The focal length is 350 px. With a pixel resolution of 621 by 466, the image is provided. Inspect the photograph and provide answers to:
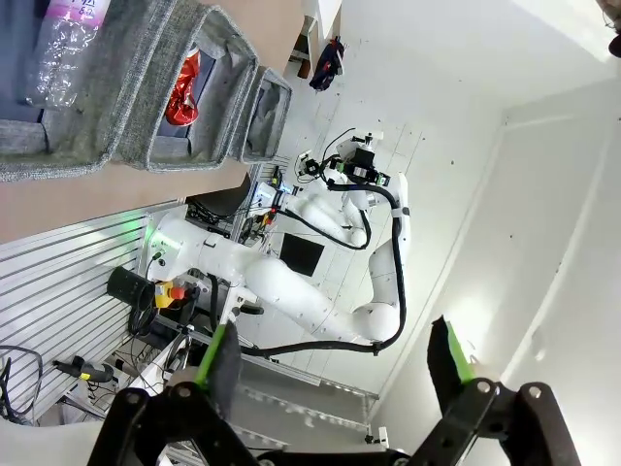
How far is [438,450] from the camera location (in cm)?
7.2

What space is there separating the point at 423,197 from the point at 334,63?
181.8 cm

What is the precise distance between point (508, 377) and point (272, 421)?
230.3 cm

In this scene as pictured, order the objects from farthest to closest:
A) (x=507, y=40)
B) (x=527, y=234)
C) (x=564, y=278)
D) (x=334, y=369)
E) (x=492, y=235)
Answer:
(x=334, y=369), (x=492, y=235), (x=527, y=234), (x=507, y=40), (x=564, y=278)

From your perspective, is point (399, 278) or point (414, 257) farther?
point (414, 257)

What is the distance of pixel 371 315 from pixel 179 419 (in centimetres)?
84.9

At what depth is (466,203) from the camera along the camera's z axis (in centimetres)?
363.0

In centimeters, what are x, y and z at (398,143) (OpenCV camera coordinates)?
(89.0, -101.9, 359.8)

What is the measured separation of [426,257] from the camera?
12.472 ft

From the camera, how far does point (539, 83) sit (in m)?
2.37

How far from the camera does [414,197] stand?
145.51 inches

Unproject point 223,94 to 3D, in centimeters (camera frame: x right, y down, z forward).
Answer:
(-17.1, -26.9, 60.4)

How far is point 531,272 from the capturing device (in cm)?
219.4

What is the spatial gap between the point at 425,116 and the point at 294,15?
2.98 meters

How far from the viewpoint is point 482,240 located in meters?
3.16

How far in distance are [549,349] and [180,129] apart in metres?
2.18

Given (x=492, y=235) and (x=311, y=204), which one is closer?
(x=311, y=204)

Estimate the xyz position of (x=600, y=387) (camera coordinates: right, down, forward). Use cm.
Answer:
(140.5, 73.6, 119.7)

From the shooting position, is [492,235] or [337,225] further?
[492,235]

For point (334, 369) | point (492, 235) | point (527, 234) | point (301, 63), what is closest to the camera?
point (527, 234)

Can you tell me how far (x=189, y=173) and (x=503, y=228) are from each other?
2880 mm

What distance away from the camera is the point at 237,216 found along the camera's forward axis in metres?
2.00

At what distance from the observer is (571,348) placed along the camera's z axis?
1.52 m
